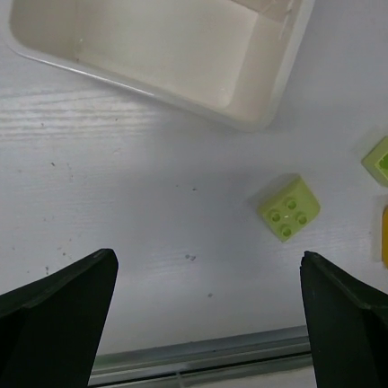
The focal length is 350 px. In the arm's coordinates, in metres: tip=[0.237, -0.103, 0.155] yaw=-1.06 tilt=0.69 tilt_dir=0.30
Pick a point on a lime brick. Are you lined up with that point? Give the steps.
Lime brick: pixel (289, 206)
Spot straight below the gripper: (180, 201)
Error right in the image ~ 0.087 m
Error up in the image ~ -0.003 m
Image right, in the arm's axes = (cos(yaw), sin(yaw)) = (cos(-1.06), sin(-1.06)) = (0.489, -0.872)
Image up, in the arm's axes = (-sin(yaw), cos(yaw)) = (0.872, 0.489)
Move = error right * image right + error up * image up = 0.087 * (0.489, -0.872) + (-0.003) * (0.872, 0.489) = (0.040, -0.077) m
Goal = tip + move = (0.237, -0.103) + (0.040, -0.077) = (0.277, -0.180) m
Length of the move = sqrt(0.040**2 + (-0.077)**2) = 0.087 m
Lined up (within 0.02 m)? 0.087 >= 0.02, so no
